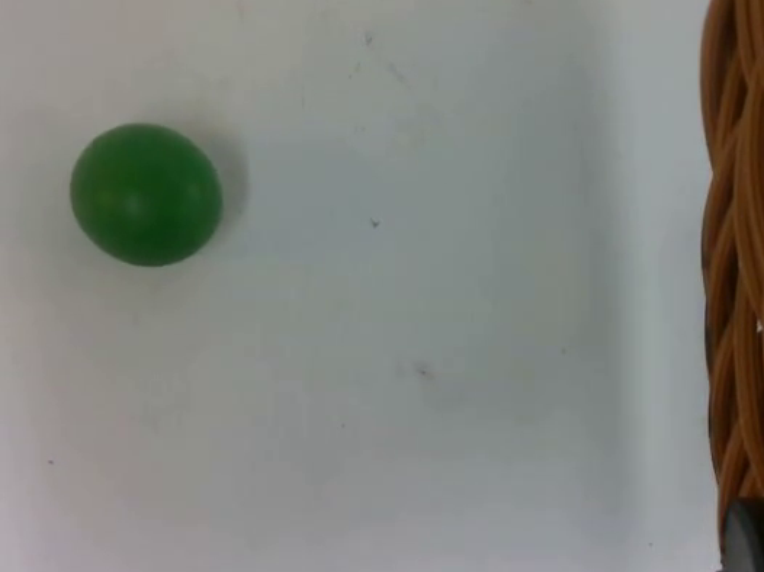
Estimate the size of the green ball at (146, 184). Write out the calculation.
True size ≈ 4.2 cm
Opposite edges: (146, 125), (146, 264)
Apparent size = 264 - 125 = 139 px
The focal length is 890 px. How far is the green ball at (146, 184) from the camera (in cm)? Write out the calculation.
Distance = focal length · true size / apparent size = 890 · 4.2 / 139 = 26.9 cm
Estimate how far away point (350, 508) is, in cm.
32.0
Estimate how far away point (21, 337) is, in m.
0.281
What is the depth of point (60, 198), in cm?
29.0
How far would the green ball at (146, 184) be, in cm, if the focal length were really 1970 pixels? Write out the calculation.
Distance = focal length · true size / apparent size = 1970 · 4.2 / 139 = 59.5 cm
